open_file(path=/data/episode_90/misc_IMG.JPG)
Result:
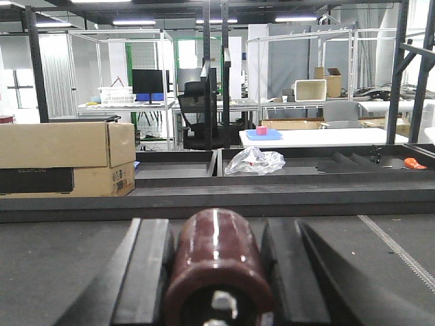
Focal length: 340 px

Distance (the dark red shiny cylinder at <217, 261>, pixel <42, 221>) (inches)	41.6
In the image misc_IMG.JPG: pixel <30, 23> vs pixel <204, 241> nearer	pixel <204, 241>
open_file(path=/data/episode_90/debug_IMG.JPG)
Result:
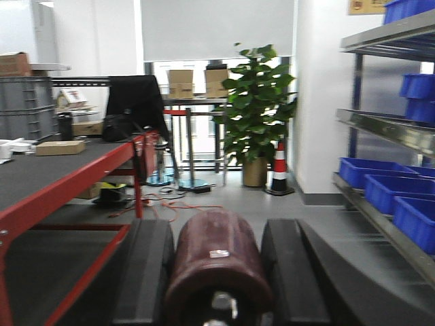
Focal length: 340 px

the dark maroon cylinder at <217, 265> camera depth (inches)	3.5
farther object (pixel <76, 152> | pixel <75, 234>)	pixel <75, 234>
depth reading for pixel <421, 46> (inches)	77.9
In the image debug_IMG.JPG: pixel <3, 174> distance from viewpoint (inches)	57.3
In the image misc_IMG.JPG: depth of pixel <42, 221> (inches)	39.1
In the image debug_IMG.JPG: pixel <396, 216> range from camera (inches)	71.1
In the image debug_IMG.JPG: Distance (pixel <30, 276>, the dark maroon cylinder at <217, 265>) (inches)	90.8
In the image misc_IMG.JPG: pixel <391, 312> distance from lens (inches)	2.6
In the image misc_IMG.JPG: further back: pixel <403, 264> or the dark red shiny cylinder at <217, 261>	pixel <403, 264>
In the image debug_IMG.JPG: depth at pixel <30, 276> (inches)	78.3
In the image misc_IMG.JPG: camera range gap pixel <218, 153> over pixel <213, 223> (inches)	67.9
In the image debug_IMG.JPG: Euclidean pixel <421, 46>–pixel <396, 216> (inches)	40.1
